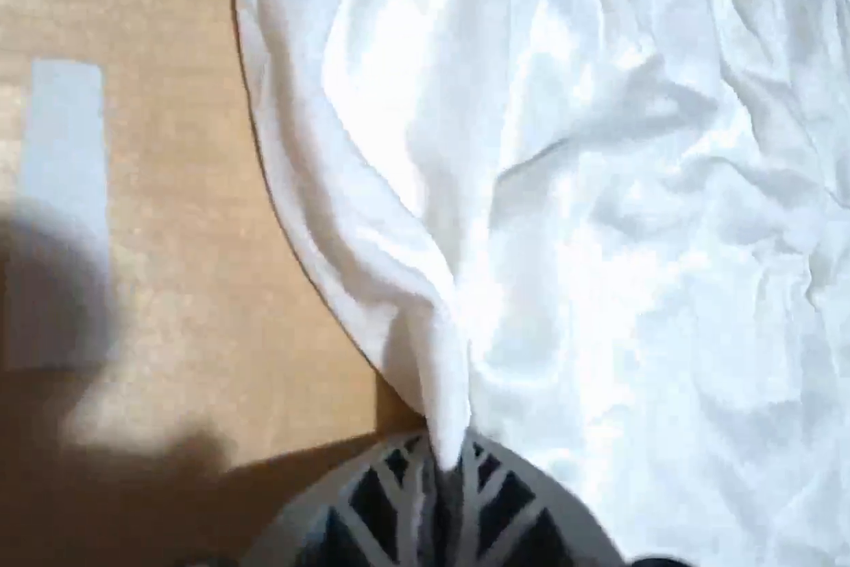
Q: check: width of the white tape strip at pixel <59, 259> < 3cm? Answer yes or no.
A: yes
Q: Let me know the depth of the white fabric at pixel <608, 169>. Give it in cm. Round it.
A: about 15cm
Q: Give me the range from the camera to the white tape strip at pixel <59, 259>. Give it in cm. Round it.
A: about 9cm
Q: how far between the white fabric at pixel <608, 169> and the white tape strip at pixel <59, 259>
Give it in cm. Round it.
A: about 11cm
